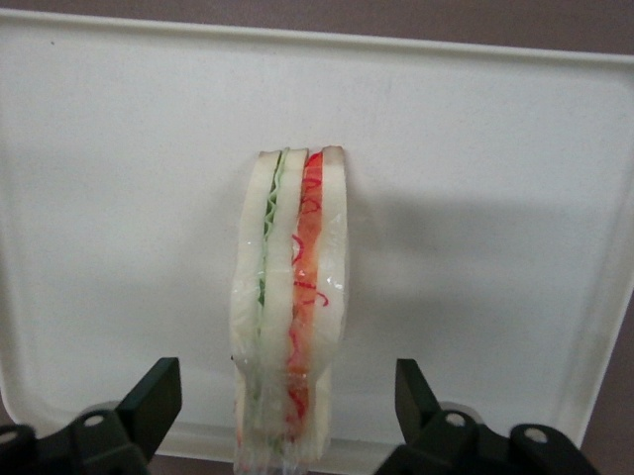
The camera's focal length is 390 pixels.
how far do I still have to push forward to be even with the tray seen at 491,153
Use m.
0.058 metres

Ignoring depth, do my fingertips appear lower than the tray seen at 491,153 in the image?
yes

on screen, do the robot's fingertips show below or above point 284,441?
above

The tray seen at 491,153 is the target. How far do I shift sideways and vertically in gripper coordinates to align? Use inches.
right: 4.1 inches, then up: 3.6 inches

